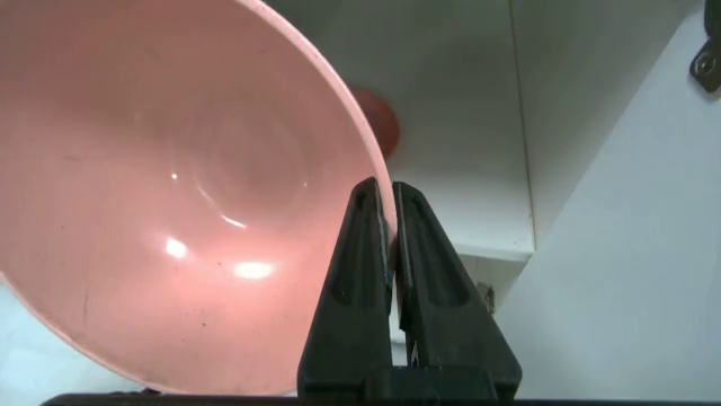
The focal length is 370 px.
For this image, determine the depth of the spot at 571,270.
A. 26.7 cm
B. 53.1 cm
A. 26.7 cm
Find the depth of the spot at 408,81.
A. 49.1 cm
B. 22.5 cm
A. 49.1 cm
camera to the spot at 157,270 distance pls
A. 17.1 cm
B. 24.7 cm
A. 17.1 cm
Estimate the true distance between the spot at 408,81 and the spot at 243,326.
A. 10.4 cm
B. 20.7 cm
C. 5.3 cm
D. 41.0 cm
D. 41.0 cm
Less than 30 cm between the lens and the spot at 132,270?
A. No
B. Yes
B. Yes
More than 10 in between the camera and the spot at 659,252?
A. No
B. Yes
A. No
